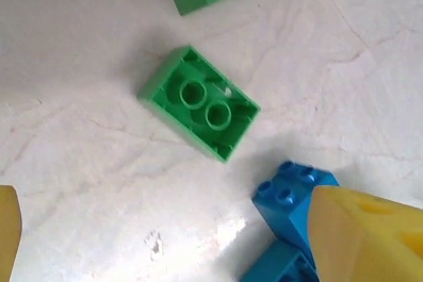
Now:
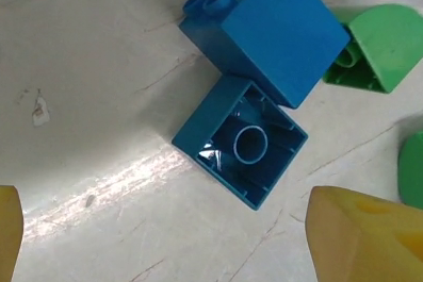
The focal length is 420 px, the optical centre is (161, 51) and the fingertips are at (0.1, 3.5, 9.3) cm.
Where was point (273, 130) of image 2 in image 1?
out of view
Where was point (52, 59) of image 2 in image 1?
[171, 213]
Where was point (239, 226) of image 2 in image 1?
out of view
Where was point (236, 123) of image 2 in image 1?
[285, 279]
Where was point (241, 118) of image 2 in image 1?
[289, 276]
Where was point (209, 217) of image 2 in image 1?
out of view
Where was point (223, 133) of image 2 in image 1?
out of view
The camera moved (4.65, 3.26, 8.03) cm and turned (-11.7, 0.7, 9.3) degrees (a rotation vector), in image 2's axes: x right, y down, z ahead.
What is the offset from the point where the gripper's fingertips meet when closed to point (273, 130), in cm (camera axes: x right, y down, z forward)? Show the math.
Same point in image 1: out of view, so can't triangulate
Depth ≈ 14.8 cm
Right of the camera = (x - centre x) * depth / focal length = (273 - 161) * 14.8 / 420 = 3.9 cm
Down from the camera = (y - centre y) * depth / focal length = (130 - 51) * 14.8 / 420 = 2.8 cm
Offset = (right, down, depth) - fingertips = (3.9, 2.8, 14.8) - (0.1, 3.5, 9.3) = (3.8, -0.7, 5.5) cm
Would closing now pinch that exact spot? no
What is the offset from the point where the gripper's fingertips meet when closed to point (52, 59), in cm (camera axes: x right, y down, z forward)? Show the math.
Same point in image 1: (171, 213)
Lens distortion: small
With the camera's turn undone = (171, 213) rotated by (11.7, -0.7, -9.3) degrees = (183, 118)
Disparity in x = 183 - 52 = 131 px
Pixels from centre = 183 - 161 = 22 px
Depth = (focal length * move right - pixels from centre * move ahead) / disparity = (420 * 4.65 - 22 * 8.03) / 131 = (1953 - 176.66) / 131 = 1776.34 / 131 = 13.6 cm
Right of the camera = (x - centre x) * depth / focal length = (52 - 161) * 13.6 / 420 = -3.5 cm
Down from the camera = (y - centre y) * depth / focal length = (59 - 51) * 13.6 / 420 = 0.3 cm
Offset = (right, down, depth) - fingertips = (-3.5, 0.3, 13.6) - (0.1, 3.5, 9.3) = (-3.6, -3.2, 4.3) cm
Would closing now pinch that exact spot? no
